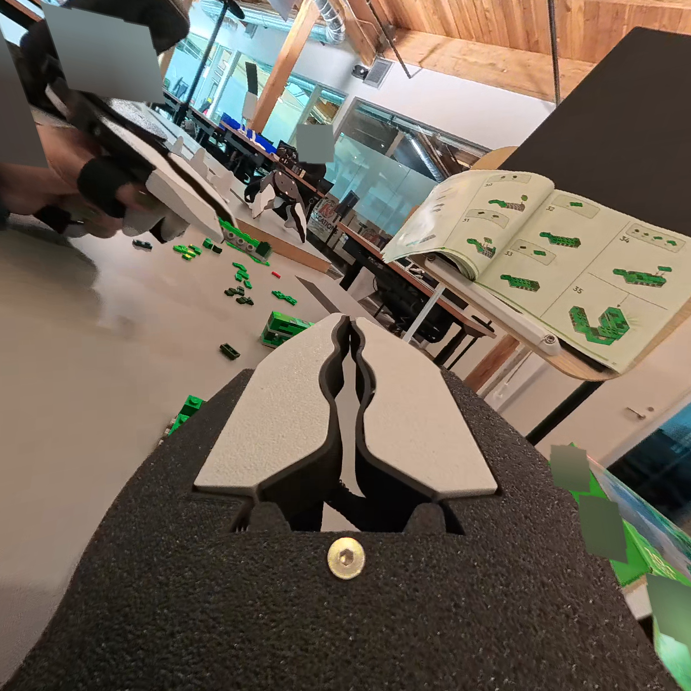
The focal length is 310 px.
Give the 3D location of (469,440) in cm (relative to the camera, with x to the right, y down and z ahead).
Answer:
(2.9, 2.2, 7.3)

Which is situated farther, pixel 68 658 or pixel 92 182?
pixel 92 182

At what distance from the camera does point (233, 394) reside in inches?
3.40

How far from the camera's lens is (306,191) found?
3.251m

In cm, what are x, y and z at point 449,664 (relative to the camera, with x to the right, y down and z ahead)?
(1.3, 4.0, 4.0)

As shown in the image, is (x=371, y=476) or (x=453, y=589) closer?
(x=453, y=589)

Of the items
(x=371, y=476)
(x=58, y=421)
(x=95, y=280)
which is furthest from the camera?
(x=95, y=280)

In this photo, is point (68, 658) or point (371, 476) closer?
point (68, 658)

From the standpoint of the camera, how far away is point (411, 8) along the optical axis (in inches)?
164.15

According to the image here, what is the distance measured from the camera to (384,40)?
4.826 m

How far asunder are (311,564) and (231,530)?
0.017 metres

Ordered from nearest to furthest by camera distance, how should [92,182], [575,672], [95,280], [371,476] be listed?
[575,672] → [371,476] → [92,182] → [95,280]

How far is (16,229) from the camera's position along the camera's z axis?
0.238 m

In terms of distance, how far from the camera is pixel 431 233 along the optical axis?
0.428 m

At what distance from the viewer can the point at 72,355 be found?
17.8 centimetres

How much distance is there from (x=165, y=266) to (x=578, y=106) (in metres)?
0.600

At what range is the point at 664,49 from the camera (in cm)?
41.9

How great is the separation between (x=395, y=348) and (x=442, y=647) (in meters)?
0.074

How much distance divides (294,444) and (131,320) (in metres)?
0.218

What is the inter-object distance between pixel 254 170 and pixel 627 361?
4.187 metres

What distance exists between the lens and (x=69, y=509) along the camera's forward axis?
0.123 meters

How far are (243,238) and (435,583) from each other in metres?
0.239

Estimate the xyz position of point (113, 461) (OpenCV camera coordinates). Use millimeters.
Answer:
(-107, 53, 146)
